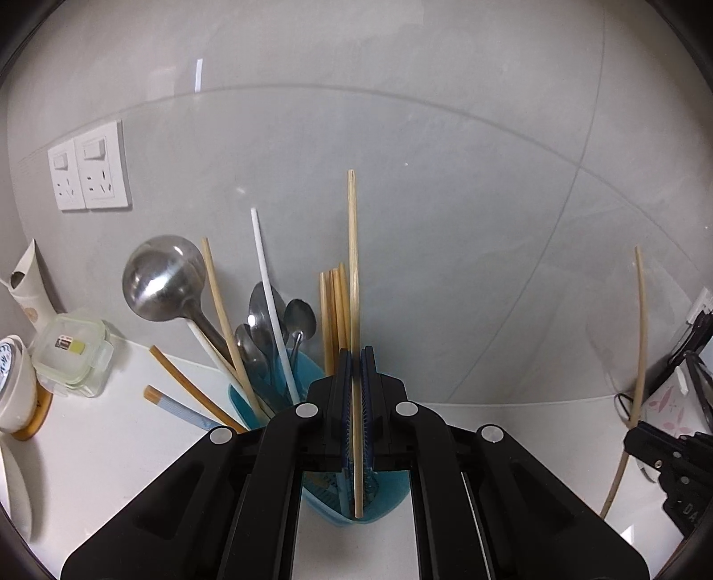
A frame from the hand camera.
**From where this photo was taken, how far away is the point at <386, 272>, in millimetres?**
Approximately 223 millimetres

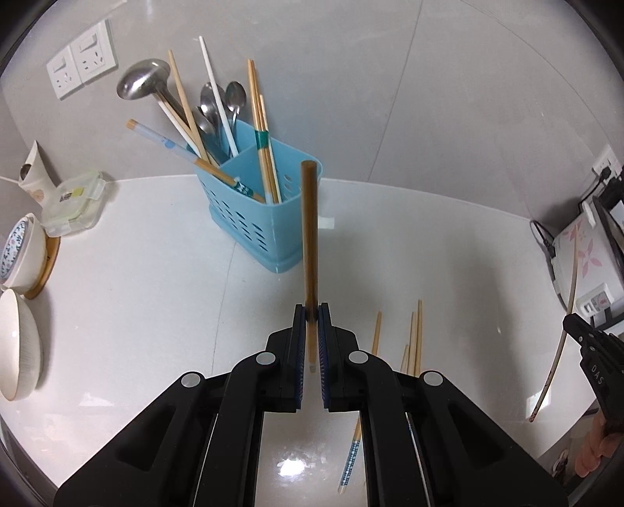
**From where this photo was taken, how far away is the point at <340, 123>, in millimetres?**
Approximately 291 millimetres

